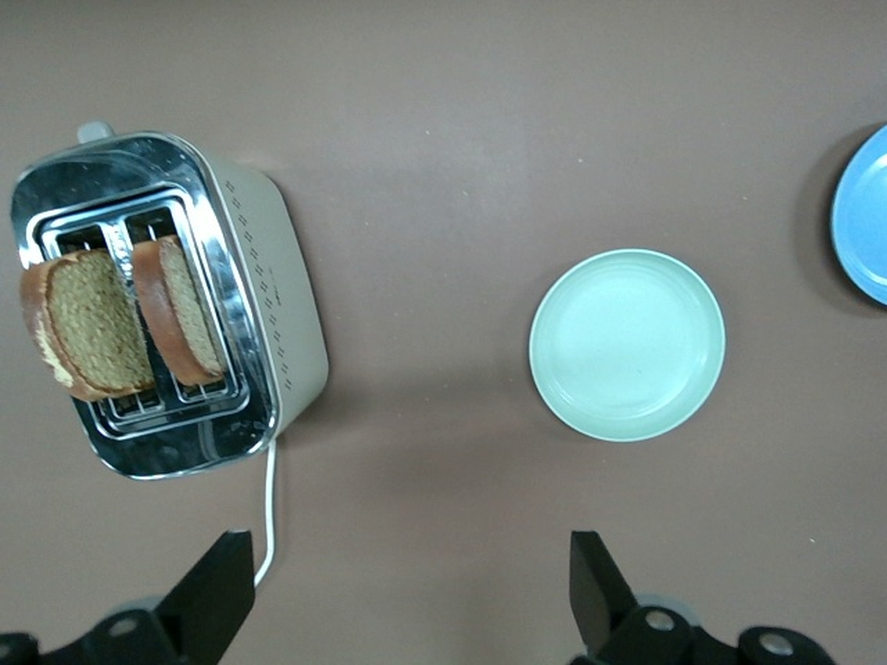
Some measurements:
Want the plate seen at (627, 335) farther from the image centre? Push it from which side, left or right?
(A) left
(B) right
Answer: A
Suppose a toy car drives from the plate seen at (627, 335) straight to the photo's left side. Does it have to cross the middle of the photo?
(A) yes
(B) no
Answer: A
